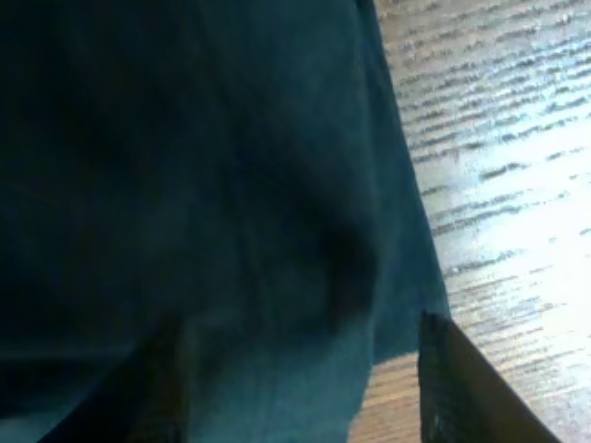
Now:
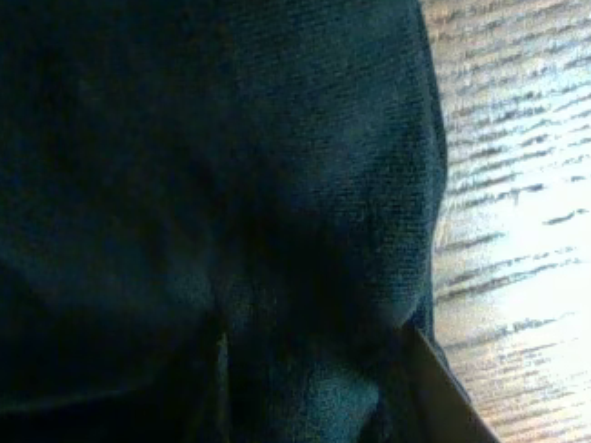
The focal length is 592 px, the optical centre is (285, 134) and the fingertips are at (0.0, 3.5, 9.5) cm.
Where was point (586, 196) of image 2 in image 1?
[516, 152]
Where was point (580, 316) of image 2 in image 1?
[515, 258]
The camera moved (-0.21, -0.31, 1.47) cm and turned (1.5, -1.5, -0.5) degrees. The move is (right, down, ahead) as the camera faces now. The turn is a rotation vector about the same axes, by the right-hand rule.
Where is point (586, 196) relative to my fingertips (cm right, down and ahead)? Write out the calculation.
Same point in image 1: (516, 152)
Lens distortion: small
With the camera's turn undone = (516, 152) rotated by (-1.5, 1.5, 0.5) degrees = (534, 170)
Parallax in x = 534 - 586 = -52 px
Pixels from centre = 534 - 285 = 249 px
Depth = (focal length * move right - pixels from centre * move ahead) / parallax = (592 * (-0.21) - 249 * 1.47) / (-52) = (-124.32 - 366.03) / (-52) = -490.35 / (-52) = 9.4 cm
Right of the camera = (x - centre x) * depth / focal length = (586 - 285) * 9.4 / 592 = 4.8 cm
Down from the camera = (y - centre y) * depth / focal length = (196 - 134) * 9.4 / 592 = 1.0 cm
Offset = (right, down, depth) - fingertips = (4.8, 1.0, 9.4) - (0.0, 3.5, 9.5) = (4.8, -2.5, -0.1) cm
If I closed now, would that point be between the fingertips? no
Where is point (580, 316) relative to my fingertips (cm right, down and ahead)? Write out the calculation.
Same point in image 1: (515, 258)
Lens distortion: small
With the camera's turn undone = (515, 258) rotated by (-1.5, 1.5, 0.5) degrees = (533, 278)
Parallax in x = 533 - 580 = -47 px
Pixels from centre = 533 - 285 = 248 px
Depth = (focal length * move right - pixels from centre * move ahead) / parallax = (592 * (-0.21) - 248 * 1.47) / (-47) = (-124.32 - 364.56) / (-47) = -488.88 / (-47) = 10.4 cm
Right of the camera = (x - centre x) * depth / focal length = (580 - 285) * 10.4 / 592 = 5.2 cm
Down from the camera = (y - centre y) * depth / focal length = (316 - 134) * 10.4 / 592 = 3.2 cm
Offset = (right, down, depth) - fingertips = (5.2, 3.2, 10.4) - (0.0, 3.5, 9.5) = (5.2, -0.3, 0.9) cm
If I closed now, would that point be between the fingertips? no
